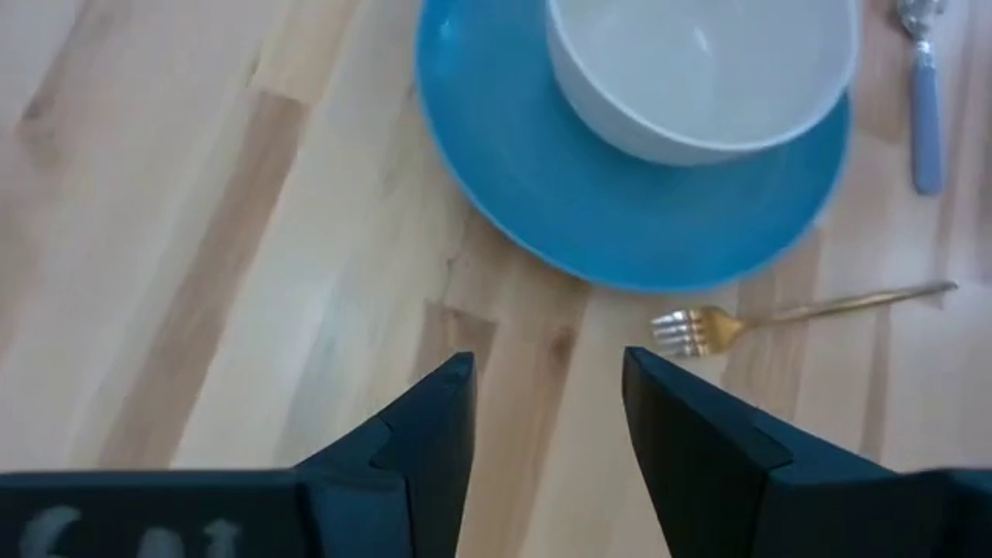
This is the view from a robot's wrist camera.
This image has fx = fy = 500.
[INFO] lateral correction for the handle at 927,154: Right
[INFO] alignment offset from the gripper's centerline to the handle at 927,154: 26.8 centimeters to the right, then 2.5 centimeters up
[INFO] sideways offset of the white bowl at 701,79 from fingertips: 9.9 centimeters to the right
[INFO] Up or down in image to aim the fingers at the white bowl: Up
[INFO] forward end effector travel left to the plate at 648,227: 18.2 centimeters
